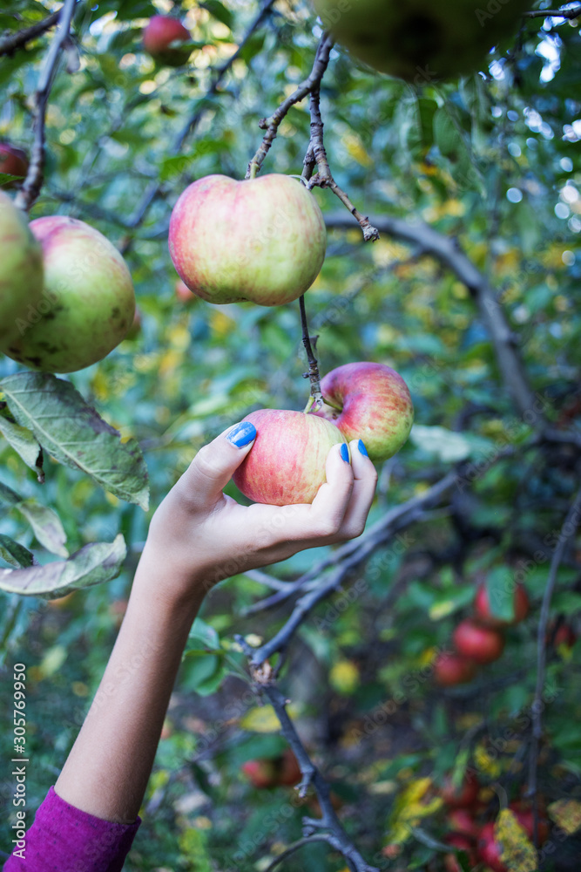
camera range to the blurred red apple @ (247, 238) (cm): 35.9
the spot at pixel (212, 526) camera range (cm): 40.1
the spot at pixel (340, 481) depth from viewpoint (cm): 36.9
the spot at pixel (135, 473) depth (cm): 36.5
